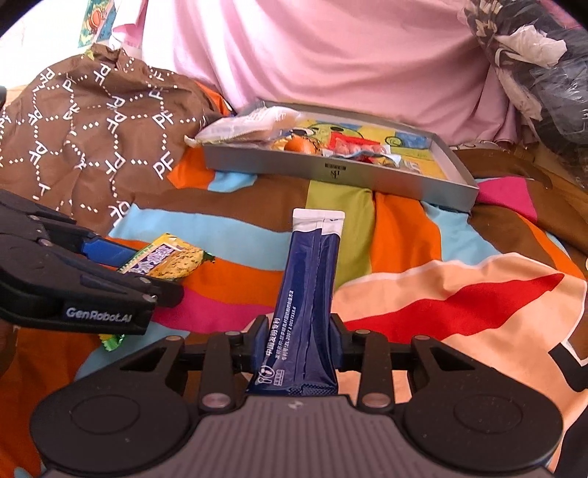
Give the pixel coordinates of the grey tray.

column 367, row 176

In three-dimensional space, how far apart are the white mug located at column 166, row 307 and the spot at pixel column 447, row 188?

White mug not found

